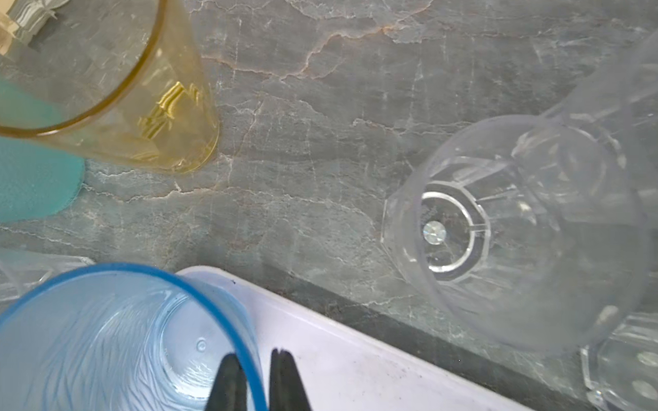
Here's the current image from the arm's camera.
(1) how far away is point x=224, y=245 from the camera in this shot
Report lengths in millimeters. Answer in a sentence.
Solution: Point x=224, y=245 appears at a camera distance of 224 millimeters.
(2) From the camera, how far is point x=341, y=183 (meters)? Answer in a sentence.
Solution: The camera is separated from point x=341, y=183 by 0.236 meters.
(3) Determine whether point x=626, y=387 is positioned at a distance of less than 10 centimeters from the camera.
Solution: no
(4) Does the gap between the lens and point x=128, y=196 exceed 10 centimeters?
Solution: yes
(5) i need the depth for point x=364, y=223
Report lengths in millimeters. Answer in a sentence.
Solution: The distance from the camera to point x=364, y=223 is 235 millimeters.
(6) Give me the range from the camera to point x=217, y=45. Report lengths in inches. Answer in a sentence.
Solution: The distance between the lens and point x=217, y=45 is 9.2 inches.
